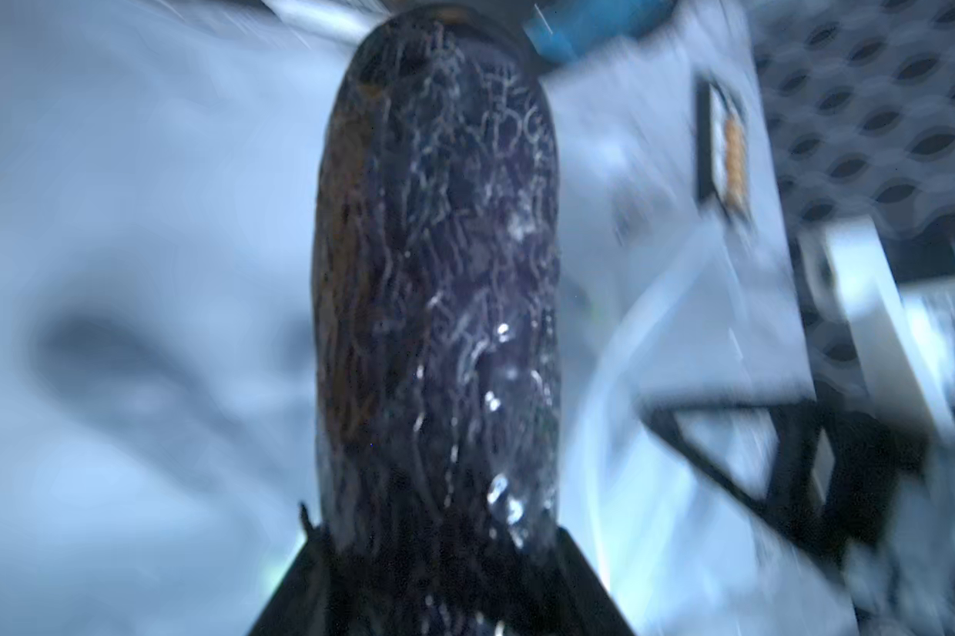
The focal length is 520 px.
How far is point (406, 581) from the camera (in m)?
0.071
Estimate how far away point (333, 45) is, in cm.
31.9
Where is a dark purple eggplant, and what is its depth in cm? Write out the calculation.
Position in the image: (438, 266)
Edges: (316, 377), (558, 377)
Apparent size = 558 - 316 = 242 px
True size ≈ 3.7 cm
Distance from the camera = focal length × true size / apparent size = 520 × 3.7 / 242 = 8.0 cm
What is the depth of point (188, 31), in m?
0.272
